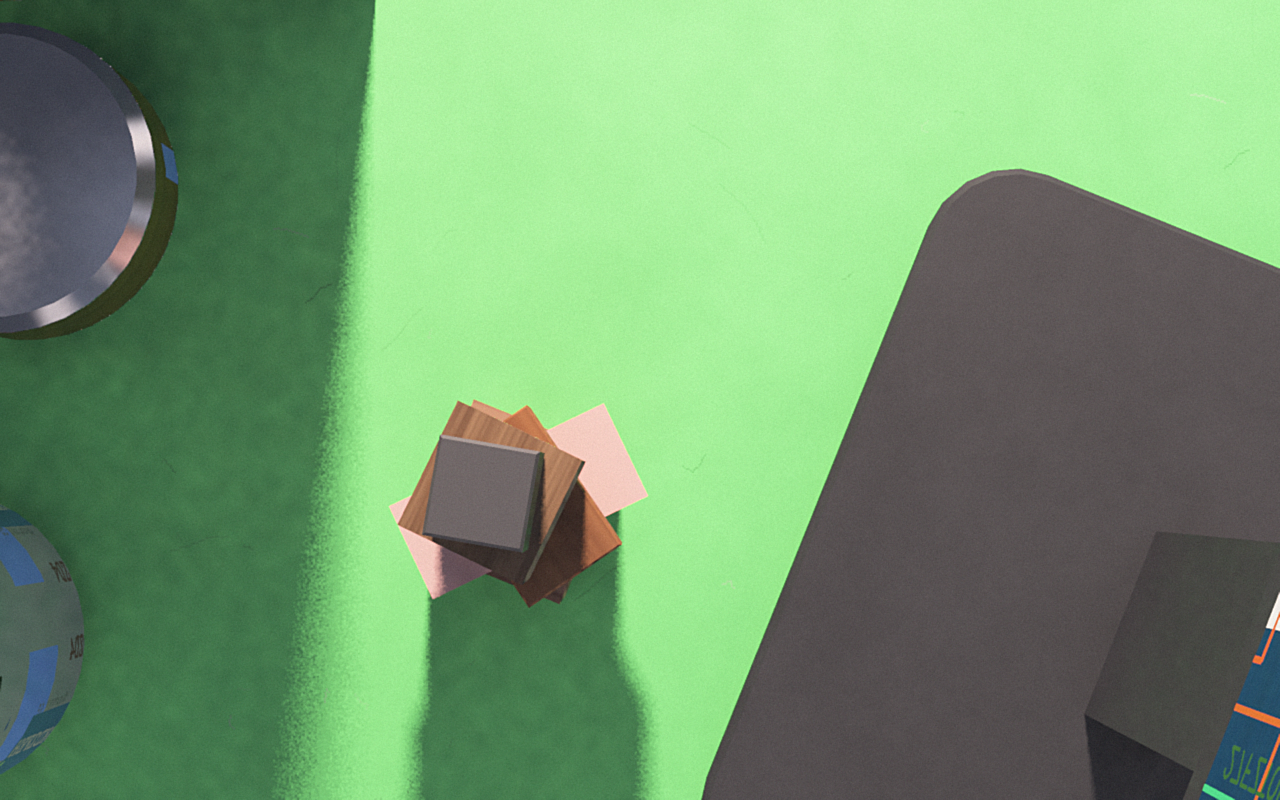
- less depth (the spot at pixel (1137, 587) vs the block at (483, 493)): The block at (483, 493)
- range to the spot at pixel (614, 726): 553 millimetres
- range to the spot at pixel (815, 657): 544 millimetres
